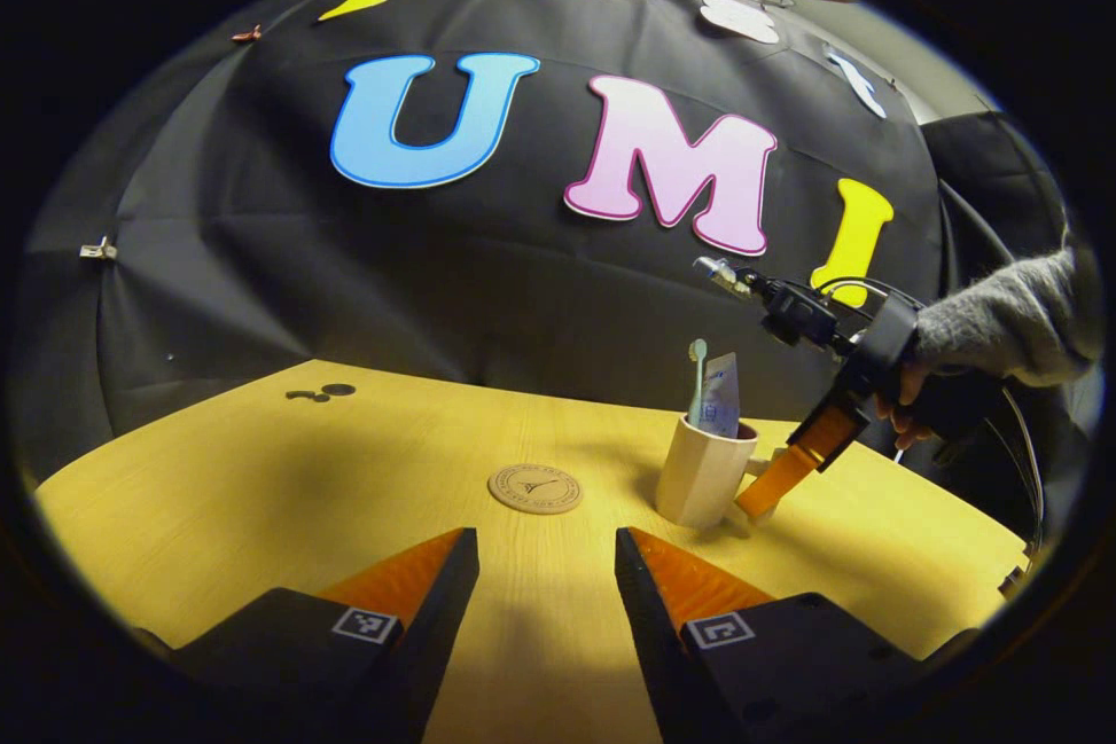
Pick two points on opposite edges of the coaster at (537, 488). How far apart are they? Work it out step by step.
True size ≈ 8.5 cm
Edge pixels: (487, 481), (581, 497)
Size in the image = sqrt((581 - 487)^2 + (497 - 481)^2) = 95 px
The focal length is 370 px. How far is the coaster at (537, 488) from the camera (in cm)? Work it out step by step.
Distance from the camera = focal length * true size / size in the image = 370 * 8.5 / 95 = 33.1 cm
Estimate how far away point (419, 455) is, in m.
0.336
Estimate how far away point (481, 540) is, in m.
0.231
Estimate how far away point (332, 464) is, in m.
0.281
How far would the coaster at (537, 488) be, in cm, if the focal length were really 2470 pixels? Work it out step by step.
Distance from the camera = focal length * true size / size in the image = 2470 * 8.5 / 95 = 221.0 cm
